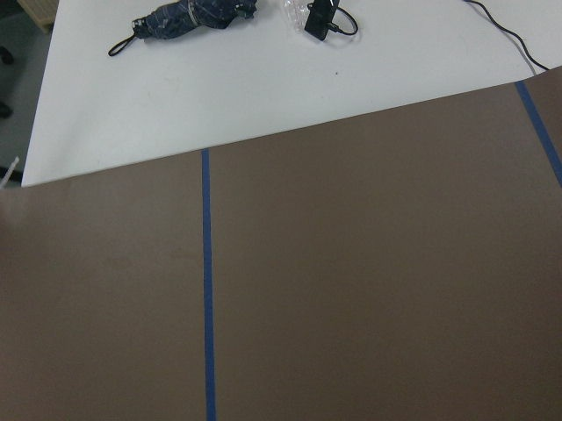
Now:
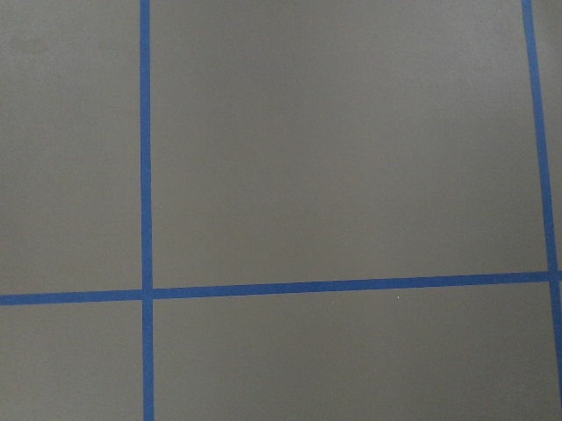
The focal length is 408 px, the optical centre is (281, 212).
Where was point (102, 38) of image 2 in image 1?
[173, 249]
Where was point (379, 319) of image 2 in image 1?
out of view
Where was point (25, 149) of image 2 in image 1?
[110, 353]
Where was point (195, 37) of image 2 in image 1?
[247, 237]
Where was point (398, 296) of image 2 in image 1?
out of view
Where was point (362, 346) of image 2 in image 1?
out of view
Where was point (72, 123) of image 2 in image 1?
[148, 325]
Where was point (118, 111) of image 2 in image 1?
[186, 310]
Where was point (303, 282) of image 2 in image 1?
out of view
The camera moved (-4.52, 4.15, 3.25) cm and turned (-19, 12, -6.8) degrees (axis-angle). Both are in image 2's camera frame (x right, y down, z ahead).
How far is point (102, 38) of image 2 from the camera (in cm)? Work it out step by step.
In image 1: (173, 249)
Lens distortion: small
Corrected for the turn = (173, 249) rotated by (19, -12, 6.8) degrees = (73, 88)
Parallax in y = 88 - 38 = 50 px
Pixels from centre = 88 - 212 = -124 px
Depth = (focal length * move down - pixels from centre * move ahead) / parallax = (408 * 4.15 - (-124) * 3.25) / 50 = (1693.2 - (-403)) / 50 = 2096.2 / 50 = 41.9 cm
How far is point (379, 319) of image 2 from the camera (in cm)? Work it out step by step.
In image 1: out of view, so can't triangulate
Estimated depth ~ 39.8 cm
